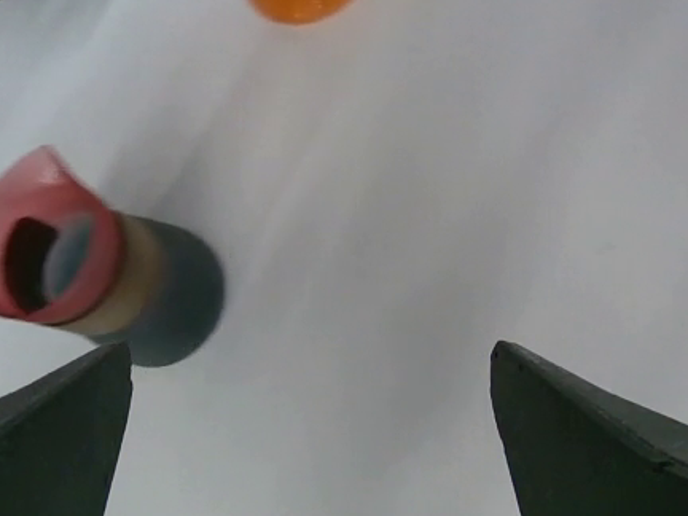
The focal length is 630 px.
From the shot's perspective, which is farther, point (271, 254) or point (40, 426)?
point (271, 254)

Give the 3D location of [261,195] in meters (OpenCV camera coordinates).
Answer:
(-0.052, -0.039, 0.395)

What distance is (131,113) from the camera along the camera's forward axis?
0.43 metres

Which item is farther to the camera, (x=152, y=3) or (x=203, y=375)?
(x=152, y=3)

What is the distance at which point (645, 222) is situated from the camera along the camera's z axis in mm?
343

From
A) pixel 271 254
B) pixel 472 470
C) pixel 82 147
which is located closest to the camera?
pixel 472 470

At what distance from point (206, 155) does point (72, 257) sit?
14.2 cm

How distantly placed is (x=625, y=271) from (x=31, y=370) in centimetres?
36.7

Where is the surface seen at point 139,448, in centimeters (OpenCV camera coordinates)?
(-12.4, 11.6, 36.7)

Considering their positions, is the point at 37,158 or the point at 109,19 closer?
the point at 37,158

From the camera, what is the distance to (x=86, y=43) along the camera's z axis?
459 millimetres

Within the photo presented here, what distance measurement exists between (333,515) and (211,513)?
7.2 centimetres

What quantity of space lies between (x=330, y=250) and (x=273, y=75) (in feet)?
0.43

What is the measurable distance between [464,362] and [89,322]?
0.20 metres

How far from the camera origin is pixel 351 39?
0.41m

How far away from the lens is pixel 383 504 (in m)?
0.33

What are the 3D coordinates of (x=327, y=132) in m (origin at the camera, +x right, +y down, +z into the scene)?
(-0.011, -0.078, 0.397)

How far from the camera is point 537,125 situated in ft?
1.22

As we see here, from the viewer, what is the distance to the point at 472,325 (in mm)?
346

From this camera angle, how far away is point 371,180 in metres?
0.38

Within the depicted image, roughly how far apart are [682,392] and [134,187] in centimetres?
34.7

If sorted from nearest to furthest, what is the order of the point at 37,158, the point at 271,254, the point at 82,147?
1. the point at 37,158
2. the point at 271,254
3. the point at 82,147

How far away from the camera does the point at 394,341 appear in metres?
0.35
